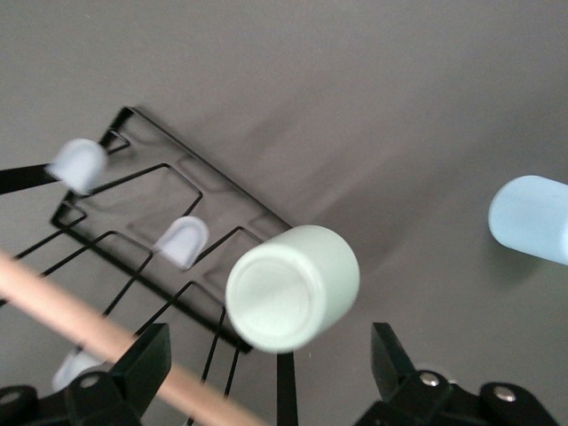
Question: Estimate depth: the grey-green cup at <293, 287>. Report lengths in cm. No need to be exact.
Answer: Its depth is about 17 cm.

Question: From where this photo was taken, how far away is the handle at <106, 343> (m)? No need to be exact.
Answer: About 0.16 m.

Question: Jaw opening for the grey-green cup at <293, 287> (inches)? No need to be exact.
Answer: About 2 in across.

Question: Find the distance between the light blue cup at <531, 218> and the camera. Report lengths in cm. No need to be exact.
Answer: It's 29 cm away.

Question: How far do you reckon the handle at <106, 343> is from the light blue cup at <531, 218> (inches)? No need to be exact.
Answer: Somewhere around 13 in.

